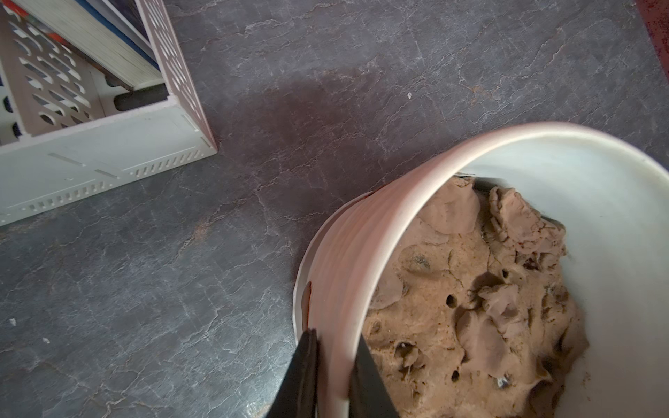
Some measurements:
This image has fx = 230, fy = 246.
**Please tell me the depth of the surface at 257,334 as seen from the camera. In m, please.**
The camera is 0.23m from the surface at 257,334.

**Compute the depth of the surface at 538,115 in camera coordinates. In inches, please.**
I'd estimate 13in.

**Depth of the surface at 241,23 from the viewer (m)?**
The surface at 241,23 sits about 0.26m away.

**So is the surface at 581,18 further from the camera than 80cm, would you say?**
no

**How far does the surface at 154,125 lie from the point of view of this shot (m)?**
Approximately 0.16m.

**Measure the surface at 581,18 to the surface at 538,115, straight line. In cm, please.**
Approximately 18cm.

